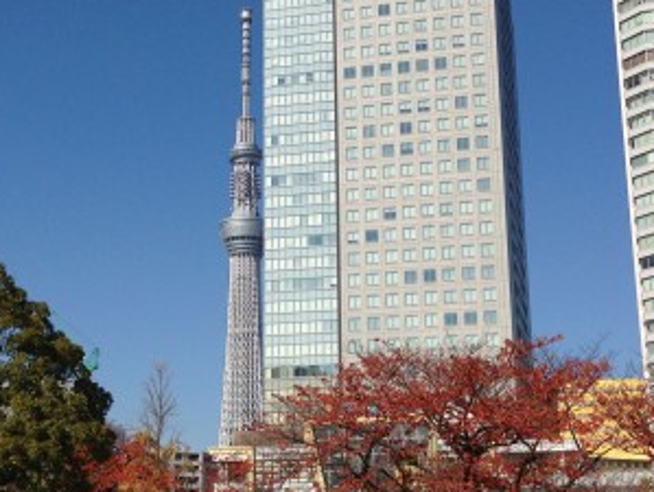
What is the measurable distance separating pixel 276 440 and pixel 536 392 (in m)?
10.4

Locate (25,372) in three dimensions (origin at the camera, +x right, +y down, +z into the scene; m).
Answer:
(-8.84, 3.72, 33.15)

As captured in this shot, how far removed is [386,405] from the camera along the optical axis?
3596 cm

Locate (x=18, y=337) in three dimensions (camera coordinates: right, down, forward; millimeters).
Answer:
(-9135, 2735, 33498)

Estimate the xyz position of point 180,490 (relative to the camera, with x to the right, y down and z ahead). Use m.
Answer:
(-7.26, 12.08, 56.65)

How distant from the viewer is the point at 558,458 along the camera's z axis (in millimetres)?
35519

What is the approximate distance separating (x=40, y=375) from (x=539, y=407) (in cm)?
1483

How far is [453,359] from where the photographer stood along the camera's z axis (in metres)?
36.3

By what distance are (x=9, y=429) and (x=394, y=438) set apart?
12099 mm

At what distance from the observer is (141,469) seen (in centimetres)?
5077

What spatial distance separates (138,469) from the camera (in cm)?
5055

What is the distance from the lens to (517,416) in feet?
112

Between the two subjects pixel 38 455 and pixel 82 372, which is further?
pixel 82 372

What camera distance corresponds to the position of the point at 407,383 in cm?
3714

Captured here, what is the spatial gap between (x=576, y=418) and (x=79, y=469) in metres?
16.1

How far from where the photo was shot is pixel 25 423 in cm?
3189

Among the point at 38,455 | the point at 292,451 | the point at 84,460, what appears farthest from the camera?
the point at 292,451

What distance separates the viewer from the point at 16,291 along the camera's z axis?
3445 cm

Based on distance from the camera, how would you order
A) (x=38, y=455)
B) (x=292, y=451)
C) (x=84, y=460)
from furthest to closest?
(x=292, y=451) → (x=84, y=460) → (x=38, y=455)

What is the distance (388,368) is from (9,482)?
1252cm

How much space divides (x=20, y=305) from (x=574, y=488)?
18.8 metres

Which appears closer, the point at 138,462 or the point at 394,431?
the point at 394,431
